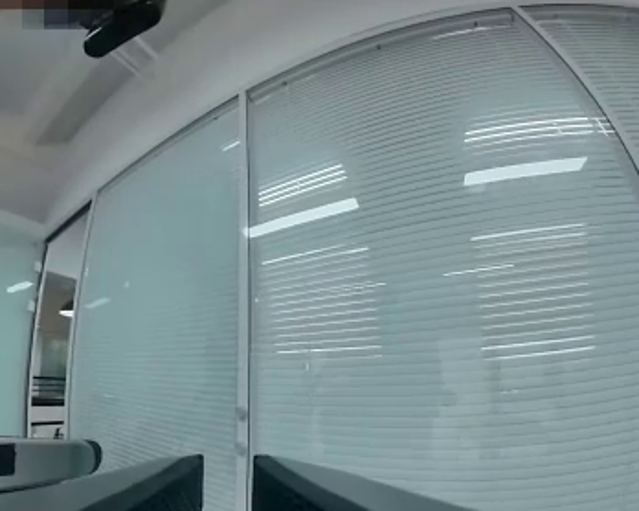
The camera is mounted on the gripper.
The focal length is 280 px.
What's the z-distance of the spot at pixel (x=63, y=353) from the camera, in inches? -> 76.6
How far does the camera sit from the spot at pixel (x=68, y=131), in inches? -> 94.1
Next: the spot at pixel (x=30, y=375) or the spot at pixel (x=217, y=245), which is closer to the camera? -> spot at pixel (x=217, y=245)
